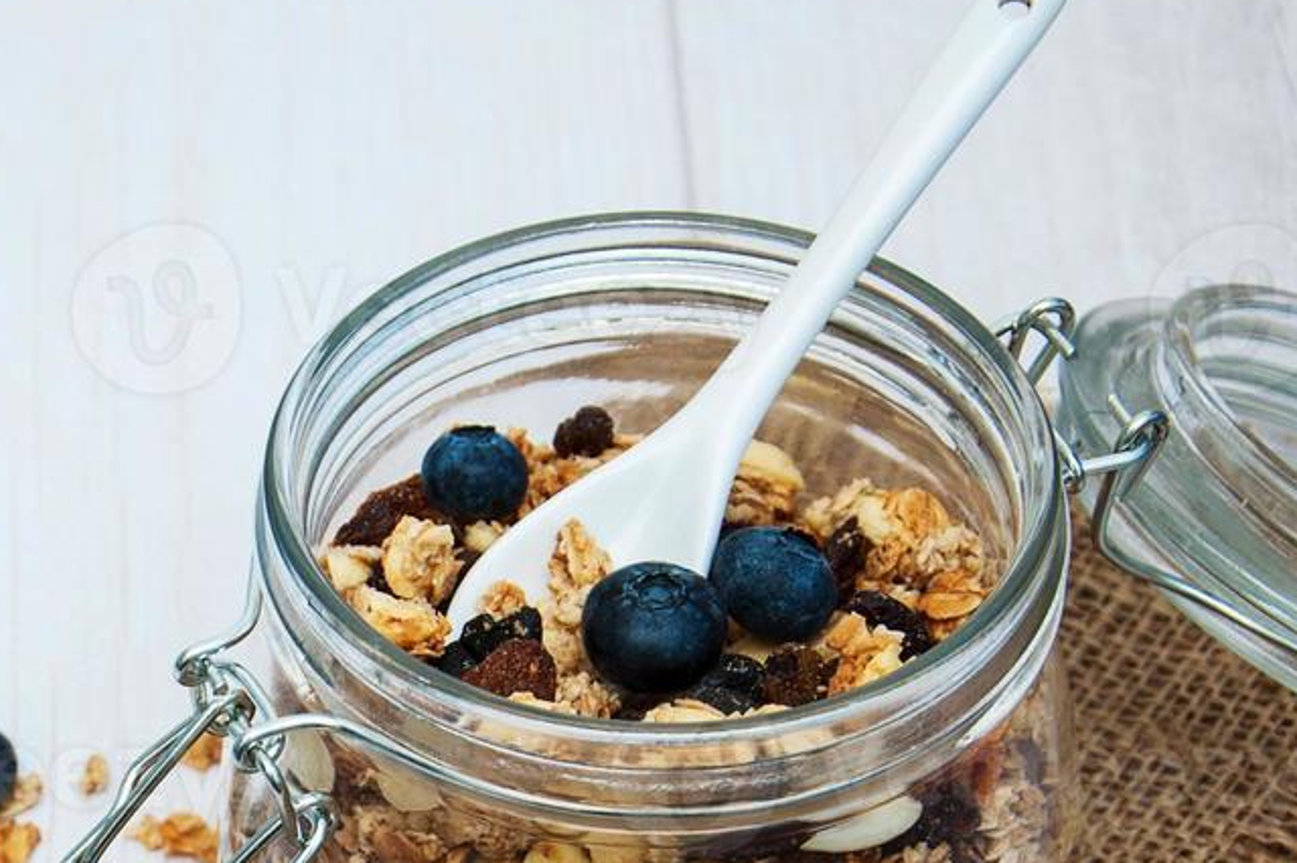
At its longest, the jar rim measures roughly 4 inches.
